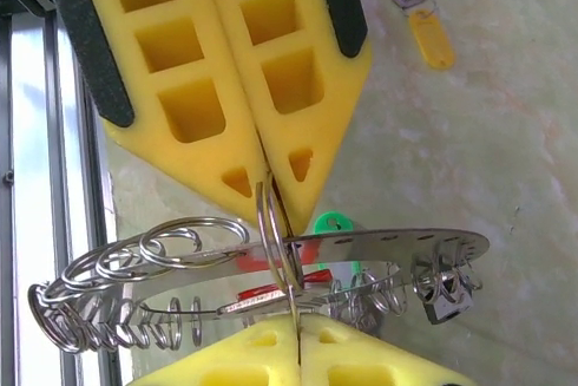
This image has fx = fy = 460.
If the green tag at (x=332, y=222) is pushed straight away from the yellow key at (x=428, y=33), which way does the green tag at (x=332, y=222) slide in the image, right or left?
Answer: left
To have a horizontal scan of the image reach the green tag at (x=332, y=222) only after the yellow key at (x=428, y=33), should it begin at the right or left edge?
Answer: right
